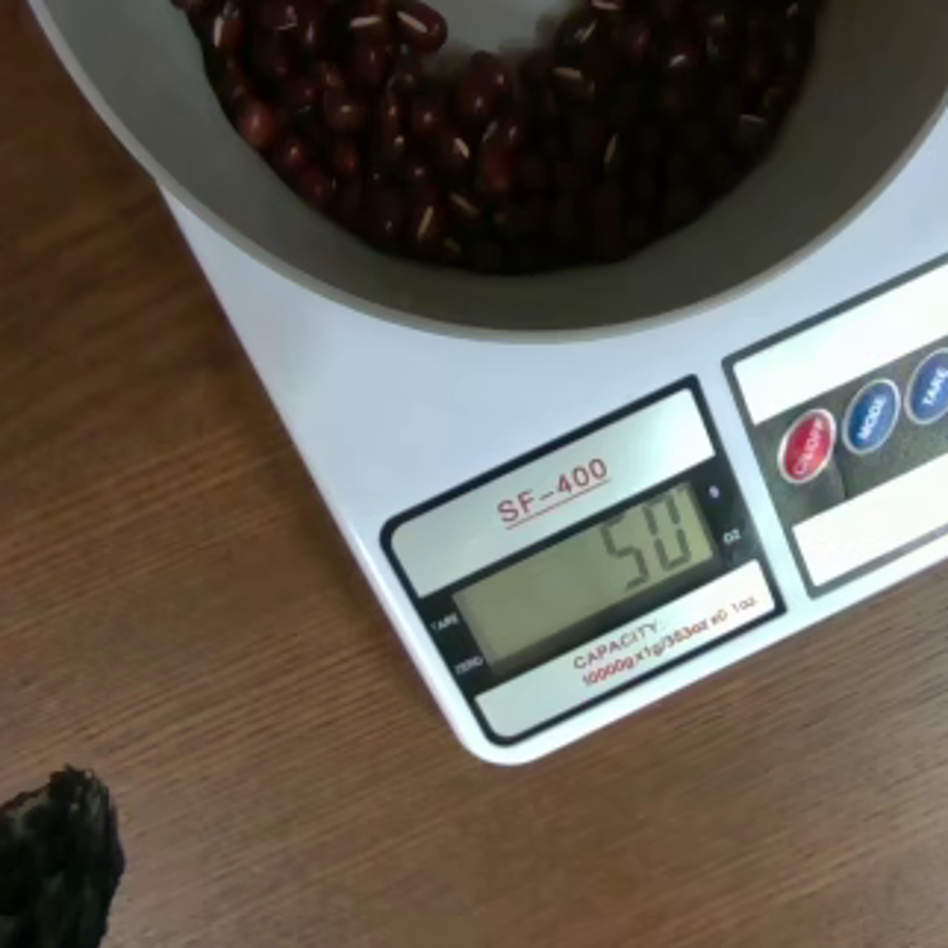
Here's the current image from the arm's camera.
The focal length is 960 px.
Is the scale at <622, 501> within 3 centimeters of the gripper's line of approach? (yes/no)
Yes
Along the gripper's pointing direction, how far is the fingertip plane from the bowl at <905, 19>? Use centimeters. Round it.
Roughly 8 centimeters
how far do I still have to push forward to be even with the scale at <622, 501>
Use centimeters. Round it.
Roughly 10 centimeters
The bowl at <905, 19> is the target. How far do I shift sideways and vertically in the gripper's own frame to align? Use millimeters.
Right: 47 millimeters; up: 75 millimeters
